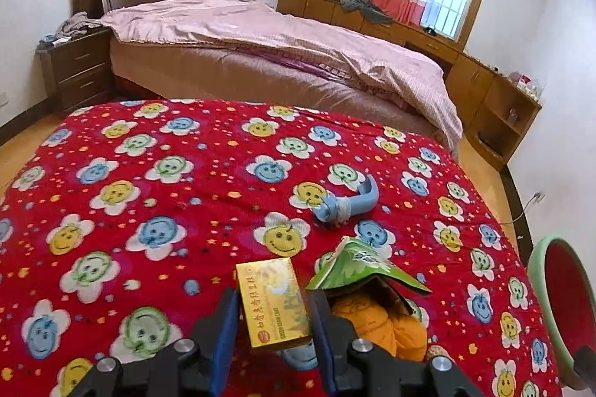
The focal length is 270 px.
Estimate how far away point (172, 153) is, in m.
0.228
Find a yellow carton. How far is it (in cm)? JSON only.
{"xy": [271, 297], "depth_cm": 11.4}
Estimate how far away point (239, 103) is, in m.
0.306
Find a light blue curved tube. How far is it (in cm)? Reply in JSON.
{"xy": [365, 201], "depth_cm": 20.1}
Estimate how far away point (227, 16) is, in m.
1.303
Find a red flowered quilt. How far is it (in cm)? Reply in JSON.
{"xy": [117, 239], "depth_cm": 16.0}
